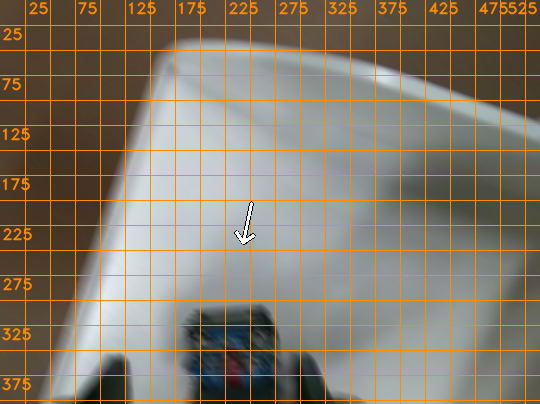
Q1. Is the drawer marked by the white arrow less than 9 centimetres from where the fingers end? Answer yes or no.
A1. yes

